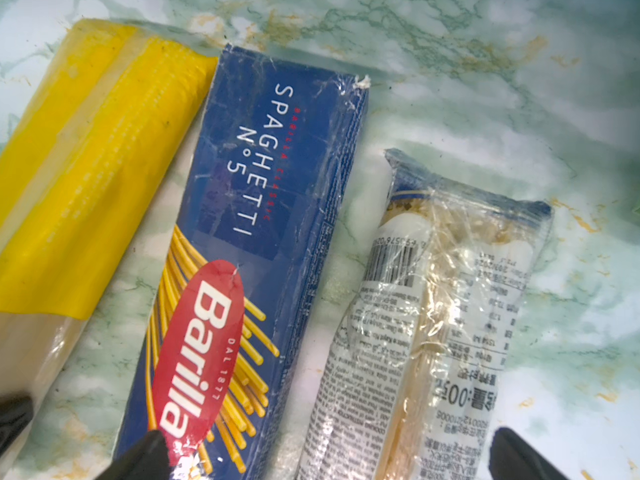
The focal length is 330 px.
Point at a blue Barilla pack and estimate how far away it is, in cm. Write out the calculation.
Pixel: (273, 157)
Edge pixels: (157, 293), (303, 332)
Size in pixels = √((303 − 157)² + (332 − 293)²) = 151 px
Actual size ≈ 6.9 cm
Distance = focal length × actual size / size in pixels = 330 × 6.9 / 151 = 15.1 cm
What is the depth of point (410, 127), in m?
0.184
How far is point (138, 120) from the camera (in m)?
0.168
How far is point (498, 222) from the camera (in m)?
0.148
